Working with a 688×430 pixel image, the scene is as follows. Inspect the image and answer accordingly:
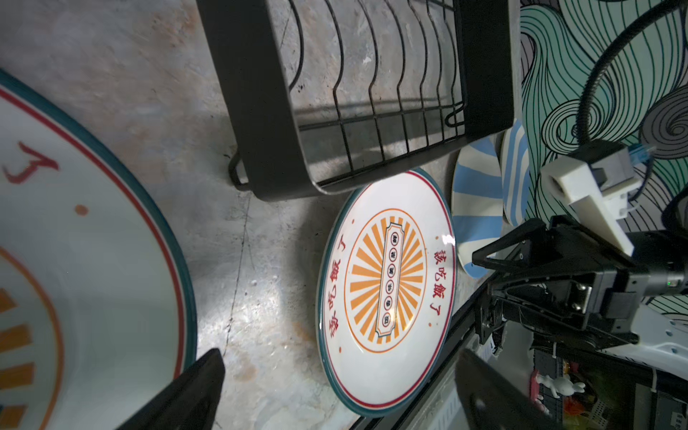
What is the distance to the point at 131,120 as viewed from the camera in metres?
0.106

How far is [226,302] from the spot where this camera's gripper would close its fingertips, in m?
0.075

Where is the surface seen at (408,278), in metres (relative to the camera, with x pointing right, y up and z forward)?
(0.070, -0.056, 0.245)

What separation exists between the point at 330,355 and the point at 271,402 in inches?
1.78

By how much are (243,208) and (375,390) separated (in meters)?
0.171

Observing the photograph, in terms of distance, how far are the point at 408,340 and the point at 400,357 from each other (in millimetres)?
19

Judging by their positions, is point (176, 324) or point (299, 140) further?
point (176, 324)

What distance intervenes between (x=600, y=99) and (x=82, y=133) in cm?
79.7

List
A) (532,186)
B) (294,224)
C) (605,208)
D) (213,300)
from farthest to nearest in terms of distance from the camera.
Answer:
(532,186) > (605,208) > (294,224) > (213,300)

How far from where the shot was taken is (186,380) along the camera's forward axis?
0.074m

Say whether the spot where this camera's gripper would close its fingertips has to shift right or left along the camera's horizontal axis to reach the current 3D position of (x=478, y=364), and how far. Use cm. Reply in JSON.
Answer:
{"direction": "right", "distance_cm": 4.7}

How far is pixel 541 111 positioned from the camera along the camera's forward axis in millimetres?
577

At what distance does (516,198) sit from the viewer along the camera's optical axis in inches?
20.13

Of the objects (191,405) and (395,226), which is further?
(395,226)

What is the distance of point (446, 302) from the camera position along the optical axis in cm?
27.8

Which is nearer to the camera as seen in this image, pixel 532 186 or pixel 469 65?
pixel 469 65

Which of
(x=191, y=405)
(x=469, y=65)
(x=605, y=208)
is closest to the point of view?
(x=191, y=405)

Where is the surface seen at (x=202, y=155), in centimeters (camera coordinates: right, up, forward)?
(-7.1, 3.1, 12.5)

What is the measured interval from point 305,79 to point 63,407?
0.188 meters

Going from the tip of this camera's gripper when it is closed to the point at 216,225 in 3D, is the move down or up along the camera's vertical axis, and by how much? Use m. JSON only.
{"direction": "up", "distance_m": 0.048}

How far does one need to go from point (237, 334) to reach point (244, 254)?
0.043m

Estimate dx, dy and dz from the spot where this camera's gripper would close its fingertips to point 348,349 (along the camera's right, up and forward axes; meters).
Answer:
(0.007, -0.045, 0.095)

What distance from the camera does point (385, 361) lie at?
8.67 inches

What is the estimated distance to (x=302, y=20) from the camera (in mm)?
156

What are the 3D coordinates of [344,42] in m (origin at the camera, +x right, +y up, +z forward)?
(0.004, 0.123, 0.178)

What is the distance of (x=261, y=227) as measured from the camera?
0.481 ft

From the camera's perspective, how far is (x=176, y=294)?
0.332ft
